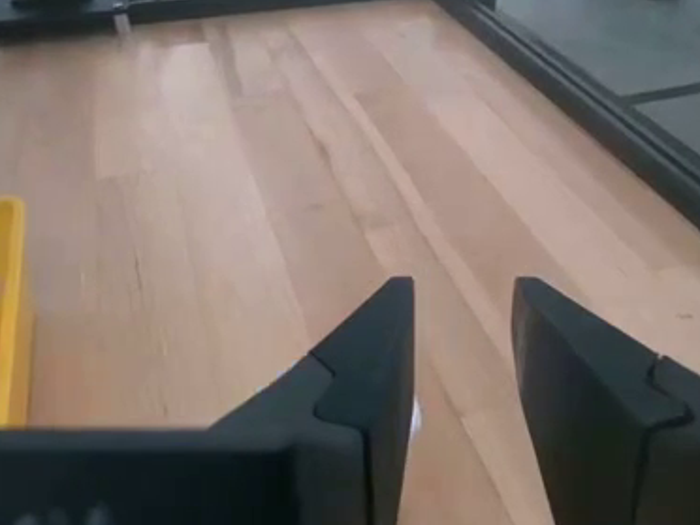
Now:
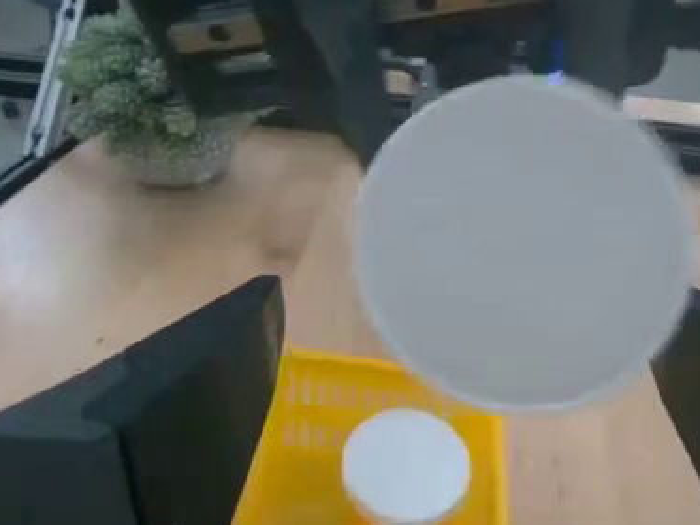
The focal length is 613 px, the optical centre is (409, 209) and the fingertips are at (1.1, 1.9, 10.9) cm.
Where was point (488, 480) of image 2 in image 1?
[0, 277]
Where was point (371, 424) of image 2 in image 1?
out of view
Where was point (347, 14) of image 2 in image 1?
out of view
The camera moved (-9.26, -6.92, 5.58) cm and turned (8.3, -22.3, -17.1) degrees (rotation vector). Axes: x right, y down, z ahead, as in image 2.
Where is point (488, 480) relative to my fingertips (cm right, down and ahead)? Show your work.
In image 1: (0, 277)
Lens distortion: small
Corrected for the turn = (0, 277) rotated by (-8.3, 22.3, 17.1) degrees = (266, 276)
Parallax in x = 266 - 488 = -222 px
Pixels from centre = 266 - 409 = -143 px
Depth = (focal length · move right - pixels from centre · move ahead) / parallax = (613 · (-9.26) - (-143) · 5.58) / (-222) = (-5676.38 - (-797.94)) / (-222) = -4878.44 / (-222) = 22.0 cm
Right of the camera = (x - centre x) · depth / focal length = (488 - 409) · 22.0 / 613 = 2.8 cm
Down from the camera = (y - centre y) · depth / focal length = (480 - 209) · 22.0 / 613 = 9.7 cm
From the fingertips = (right, down, depth) - fingertips = (2.8, 9.7, 22.0) - (1.1, 1.9, 10.9) = (1.7, 7.8, 11.1) cm
Between the fingers? no
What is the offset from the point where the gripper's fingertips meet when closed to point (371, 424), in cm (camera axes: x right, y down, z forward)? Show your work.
In image 1: out of view, so can't triangulate
Estimated depth ≈ 22.5 cm
Right of the camera = (x - centre x) · depth / focal length = (371 - 409) · 22.5 / 613 = -1.4 cm
Down from the camera = (y - centre y) · depth / focal length = (424 - 209) · 22.5 / 613 = 7.9 cm
From the fingertips = (right, down, depth) - fingertips = (-1.4, 7.9, 22.5) - (1.1, 1.9, 10.9) = (-2.5, 6.0, 11.6) cm
Between the fingers? no
